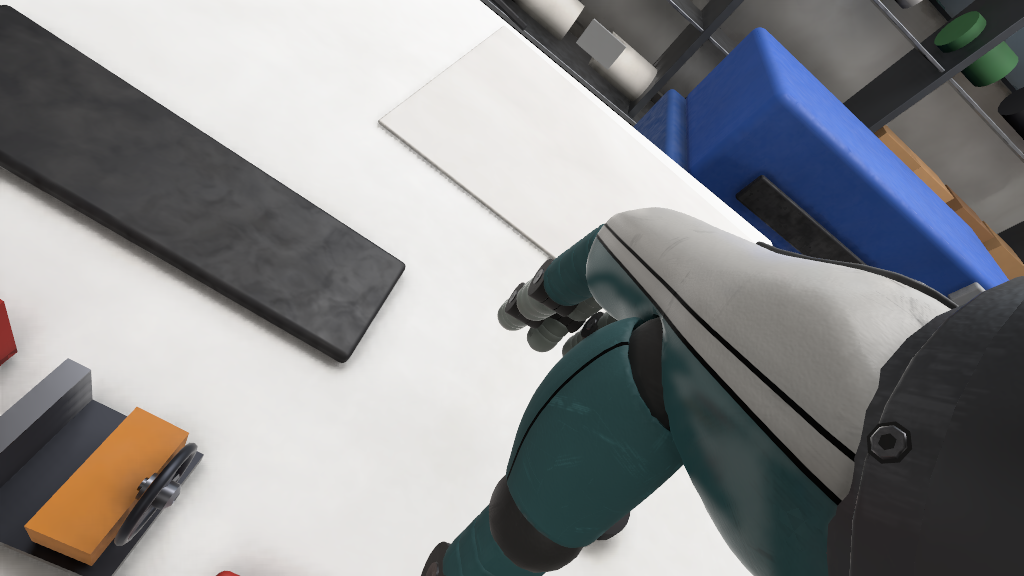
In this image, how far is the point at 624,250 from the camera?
0.12 metres

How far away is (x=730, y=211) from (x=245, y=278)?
145.6cm

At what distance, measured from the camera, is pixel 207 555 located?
1.420 ft

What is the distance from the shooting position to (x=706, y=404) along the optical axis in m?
0.07

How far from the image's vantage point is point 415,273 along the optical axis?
0.73m

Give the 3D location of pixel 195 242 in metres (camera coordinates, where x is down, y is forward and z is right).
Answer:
(-0.050, 0.551, -0.350)

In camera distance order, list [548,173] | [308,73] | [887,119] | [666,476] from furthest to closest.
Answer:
[887,119]
[548,173]
[308,73]
[666,476]

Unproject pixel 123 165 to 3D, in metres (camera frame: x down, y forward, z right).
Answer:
(-0.136, 0.552, -0.431)

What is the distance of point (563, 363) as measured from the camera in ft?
0.32

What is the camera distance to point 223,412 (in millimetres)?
498

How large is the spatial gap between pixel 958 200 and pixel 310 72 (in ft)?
13.79

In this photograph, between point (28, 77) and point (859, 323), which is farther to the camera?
point (28, 77)

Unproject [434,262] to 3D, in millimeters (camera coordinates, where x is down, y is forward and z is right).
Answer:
(-39, 764, -119)

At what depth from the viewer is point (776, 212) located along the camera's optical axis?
1828 millimetres

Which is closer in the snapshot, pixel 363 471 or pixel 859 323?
pixel 859 323

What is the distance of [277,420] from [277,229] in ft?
0.78

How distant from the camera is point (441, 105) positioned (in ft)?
3.24

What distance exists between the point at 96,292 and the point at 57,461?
17.0 cm

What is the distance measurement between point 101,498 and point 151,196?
33.4 cm

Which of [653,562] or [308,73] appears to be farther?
[308,73]

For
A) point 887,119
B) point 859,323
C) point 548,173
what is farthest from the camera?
point 887,119

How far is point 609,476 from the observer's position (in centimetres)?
8.9

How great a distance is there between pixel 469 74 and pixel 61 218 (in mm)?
815
